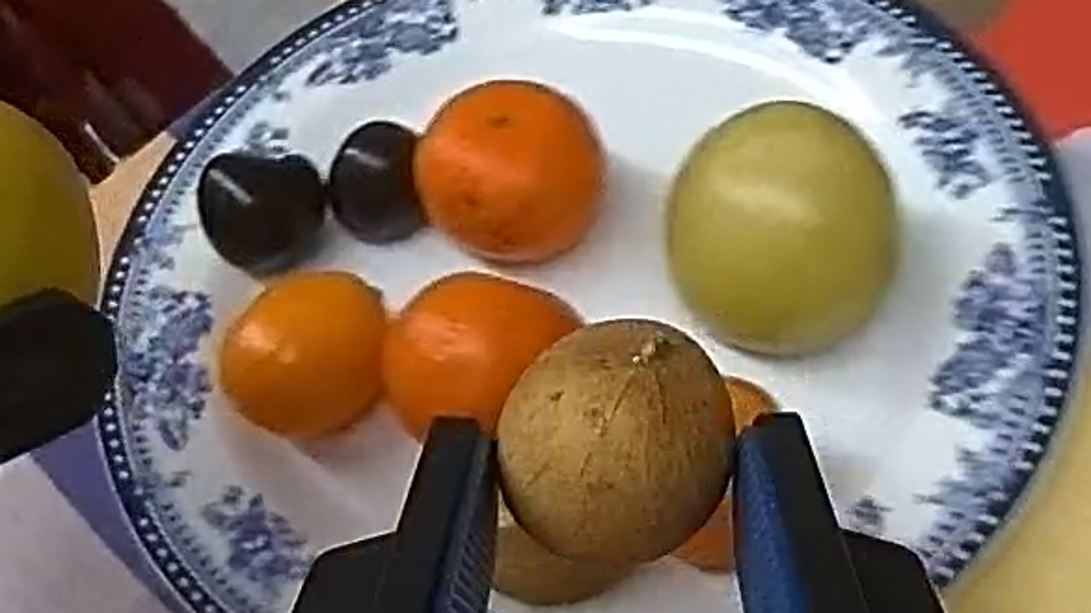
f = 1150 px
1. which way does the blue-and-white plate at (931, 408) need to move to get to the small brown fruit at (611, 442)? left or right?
left
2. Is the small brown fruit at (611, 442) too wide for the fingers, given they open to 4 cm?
No
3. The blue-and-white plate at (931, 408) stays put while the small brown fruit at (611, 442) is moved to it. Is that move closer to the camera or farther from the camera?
farther
